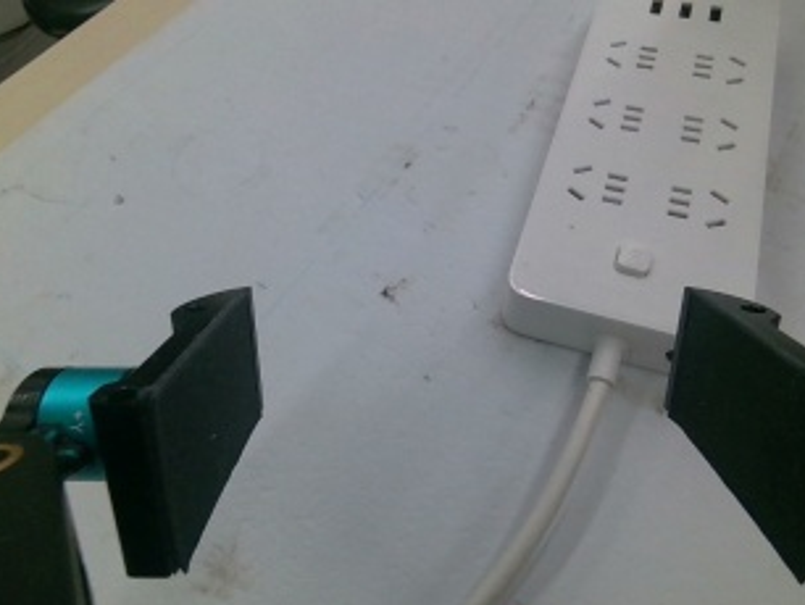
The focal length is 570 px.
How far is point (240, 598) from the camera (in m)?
0.194
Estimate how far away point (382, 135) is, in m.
0.300
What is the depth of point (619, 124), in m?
0.249
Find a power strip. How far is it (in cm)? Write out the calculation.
Location: (643, 224)
Edges: (553, 141), (761, 198)
Apparent size = √((761 - 553)² + (198 - 141)²) = 216 px
True size ≈ 8.5 cm
Distance from the camera = focal length · true size / apparent size = 570 · 8.5 / 216 = 22.4 cm
